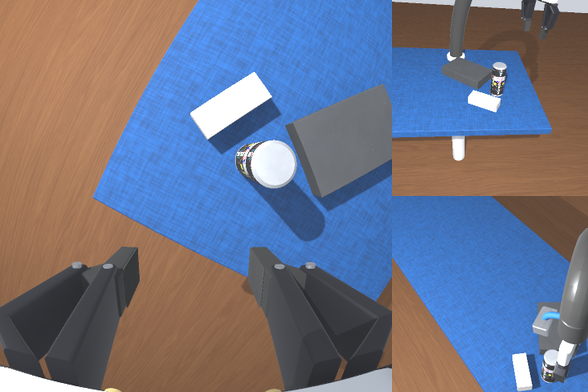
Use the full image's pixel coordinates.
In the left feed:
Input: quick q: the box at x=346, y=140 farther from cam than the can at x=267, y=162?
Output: yes
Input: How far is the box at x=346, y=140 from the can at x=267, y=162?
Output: I get 18.6 cm.
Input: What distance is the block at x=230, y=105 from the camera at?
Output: That's 36.8 cm.
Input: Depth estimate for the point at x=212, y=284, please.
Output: It's 136.7 cm away.
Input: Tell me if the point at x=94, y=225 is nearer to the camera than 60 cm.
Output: no
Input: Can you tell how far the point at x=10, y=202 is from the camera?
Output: Estimated at 130.3 cm.
